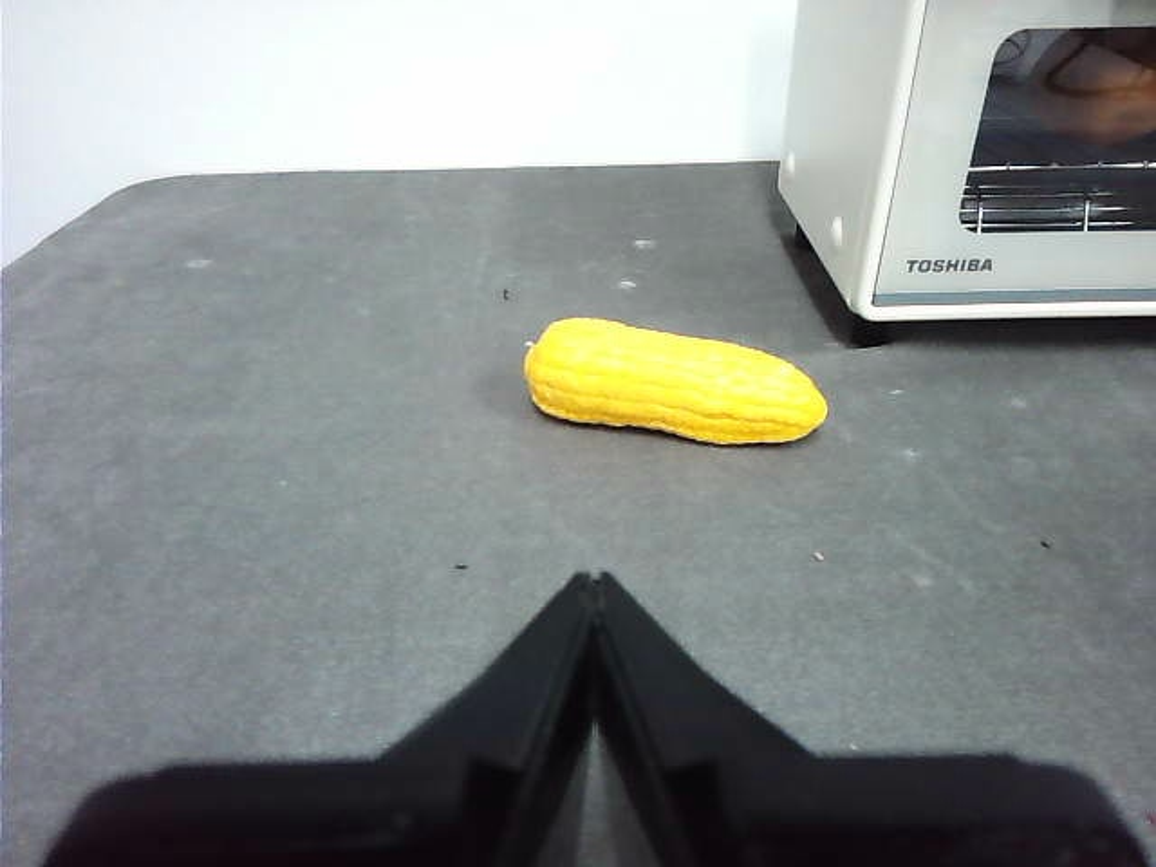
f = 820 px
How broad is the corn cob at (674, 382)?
Close to 4.3 centimeters.
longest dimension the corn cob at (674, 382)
It comes to about 13.6 centimeters.
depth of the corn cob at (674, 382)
The depth is 35.2 centimeters.
